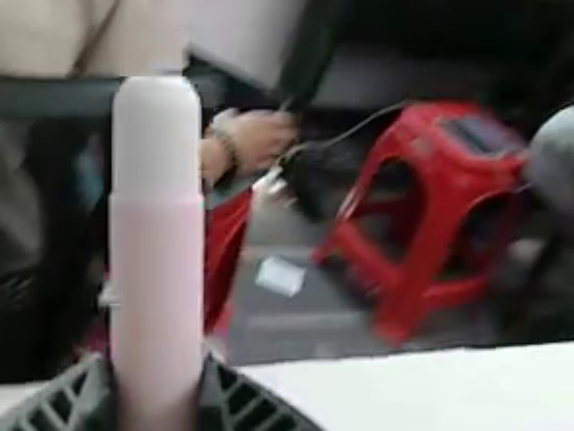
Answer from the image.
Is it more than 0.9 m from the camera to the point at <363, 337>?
Yes
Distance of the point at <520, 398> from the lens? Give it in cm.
I'd say 68.9 cm.
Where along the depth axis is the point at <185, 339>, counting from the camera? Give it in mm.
Roughly 123 mm.
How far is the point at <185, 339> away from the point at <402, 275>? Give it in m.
The distance is about 1.853 m.
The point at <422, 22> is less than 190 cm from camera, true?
No
